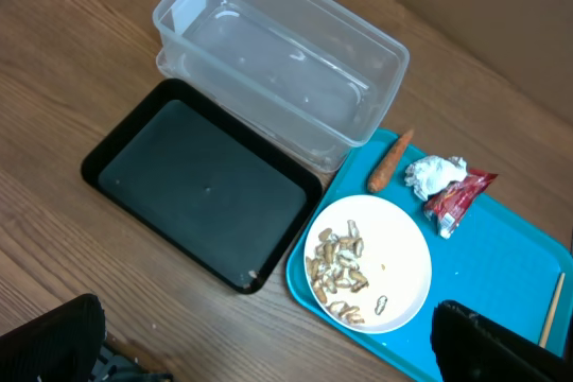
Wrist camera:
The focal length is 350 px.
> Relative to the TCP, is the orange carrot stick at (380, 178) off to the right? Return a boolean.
True
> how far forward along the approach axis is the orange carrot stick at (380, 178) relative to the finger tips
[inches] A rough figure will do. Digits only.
15
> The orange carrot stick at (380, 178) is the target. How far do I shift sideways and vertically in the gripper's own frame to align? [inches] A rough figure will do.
right 6 / down 5
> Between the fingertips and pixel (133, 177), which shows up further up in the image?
Pixel (133, 177)
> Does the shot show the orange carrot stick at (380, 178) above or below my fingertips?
Above
